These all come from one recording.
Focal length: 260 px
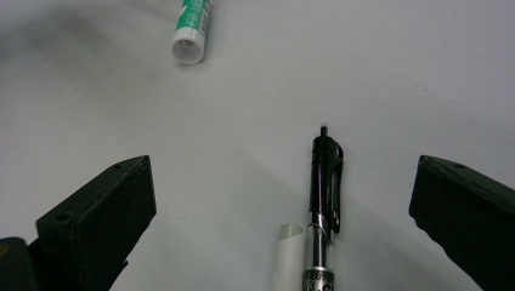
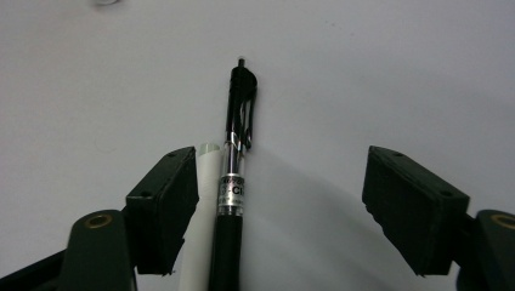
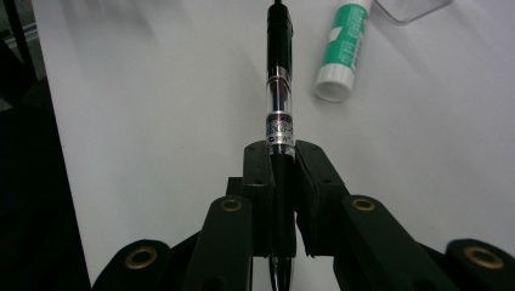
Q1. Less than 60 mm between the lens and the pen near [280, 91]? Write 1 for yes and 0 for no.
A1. 0

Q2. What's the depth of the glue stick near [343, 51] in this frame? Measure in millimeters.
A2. 182 mm.

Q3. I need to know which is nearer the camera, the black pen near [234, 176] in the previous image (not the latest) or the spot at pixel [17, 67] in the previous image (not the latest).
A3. The black pen near [234, 176] in the previous image (not the latest).

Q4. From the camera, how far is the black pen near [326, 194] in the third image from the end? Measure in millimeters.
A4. 128 mm.

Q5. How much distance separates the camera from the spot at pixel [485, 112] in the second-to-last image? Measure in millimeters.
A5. 138 mm.

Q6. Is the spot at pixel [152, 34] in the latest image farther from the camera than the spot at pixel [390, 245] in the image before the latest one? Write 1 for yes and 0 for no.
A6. 1

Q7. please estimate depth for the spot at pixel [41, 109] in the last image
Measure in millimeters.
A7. 310 mm.

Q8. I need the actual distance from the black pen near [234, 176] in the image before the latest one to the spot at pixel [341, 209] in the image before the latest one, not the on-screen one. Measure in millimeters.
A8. 53 mm.

